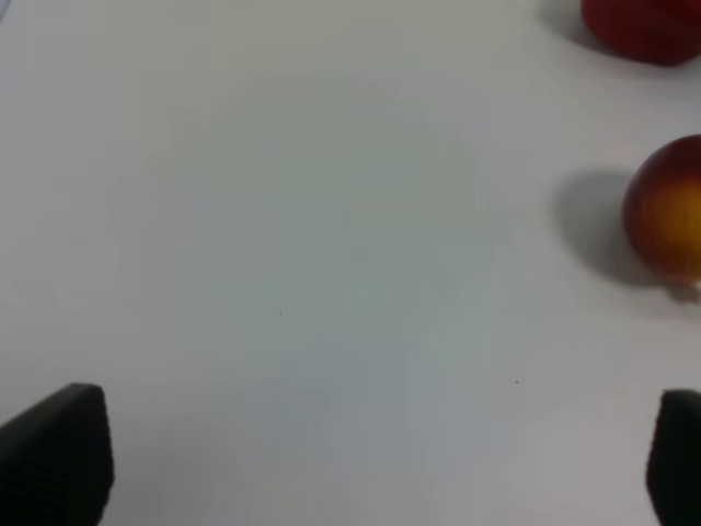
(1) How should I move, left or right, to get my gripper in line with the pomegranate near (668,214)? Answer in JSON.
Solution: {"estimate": "right"}
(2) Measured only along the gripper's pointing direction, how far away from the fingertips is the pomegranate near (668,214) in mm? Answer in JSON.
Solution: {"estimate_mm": 234}
